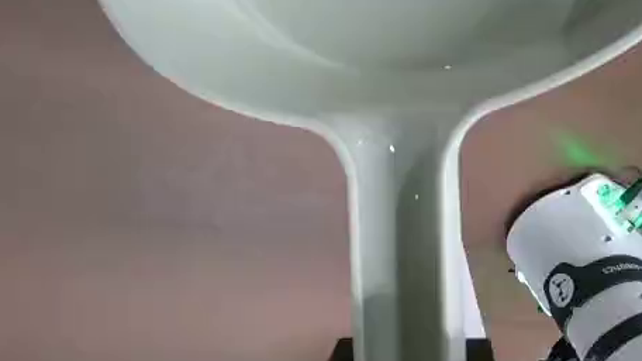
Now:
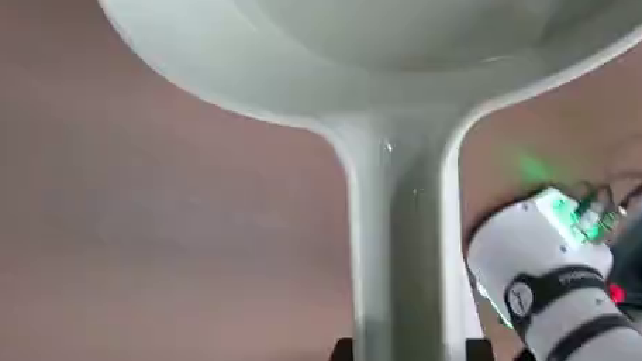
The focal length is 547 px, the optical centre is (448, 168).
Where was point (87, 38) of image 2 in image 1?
hidden
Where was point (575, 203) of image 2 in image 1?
[621, 190]
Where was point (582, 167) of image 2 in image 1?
[629, 151]
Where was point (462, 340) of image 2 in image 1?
moved
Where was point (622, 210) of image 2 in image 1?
out of view
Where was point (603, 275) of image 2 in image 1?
out of view
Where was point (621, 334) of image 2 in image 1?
out of view
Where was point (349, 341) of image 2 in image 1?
on the gripper
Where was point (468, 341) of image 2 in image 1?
on the gripper
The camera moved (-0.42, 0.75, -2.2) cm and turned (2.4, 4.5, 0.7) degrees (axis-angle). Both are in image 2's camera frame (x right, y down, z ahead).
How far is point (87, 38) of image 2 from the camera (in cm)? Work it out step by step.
Same point in image 1: hidden, so can't triangulate
Depth by eye ≈ 41.6 cm
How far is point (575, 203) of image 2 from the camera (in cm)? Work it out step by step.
Same point in image 1: (621, 190)
Lens distortion: small
Corrected for the turn = (621, 190) rotated by (-2.4, -4.5, -0.7) degrees = (576, 210)
Shift in y = 210 − 203 = 7 px, too small to triangulate
Depth by eye ≈ 73.6 cm
